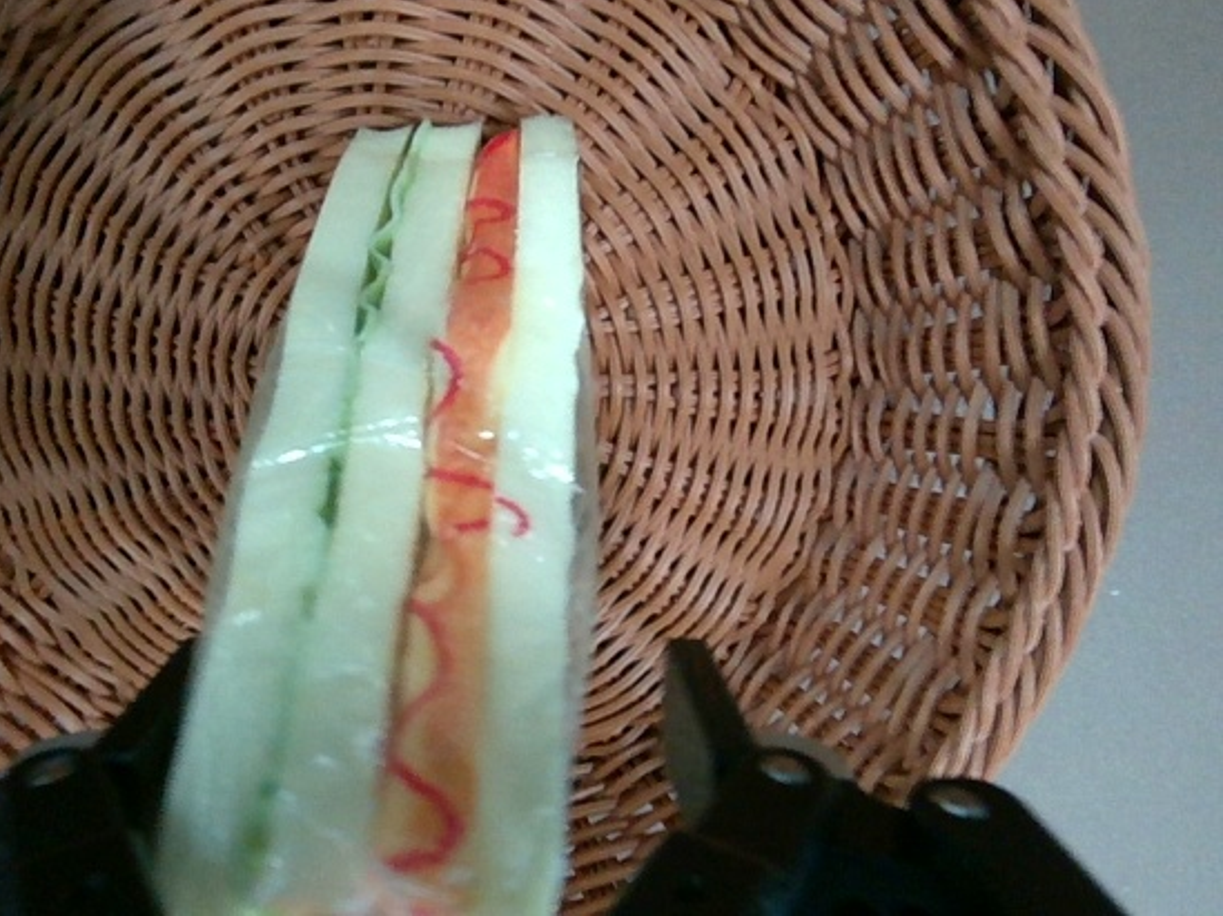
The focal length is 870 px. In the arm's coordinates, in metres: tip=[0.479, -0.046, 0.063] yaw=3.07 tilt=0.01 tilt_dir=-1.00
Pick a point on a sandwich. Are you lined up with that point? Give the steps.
Sandwich: at (402, 540)
Spot straight below the gripper: (452, 669)
Gap right in the image ≈ -0.004 m
Gap up in the image ≈ 0.038 m
Image right, in the arm's axes = (cos(yaw), sin(yaw)) = (cos(3.07), sin(3.07)) = (-0.997, 0.072)
Image up, in the arm's axes = (-sin(yaw), cos(yaw)) = (-0.072, -0.997)
Move = gap right × image right + gap up × image up = -0.004 × (-0.997, 0.072) + 0.038 × (-0.072, -0.997) = (0.001, -0.038) m
New position = tip + move = (0.479, -0.046) + (0.001, -0.038) = (0.480, -0.084) m
Distance to move = √(0.001² + (-0.038)²) = 0.038 m
Lined up (within 0.02 m)? 0.038 ≥ 0.02, so no
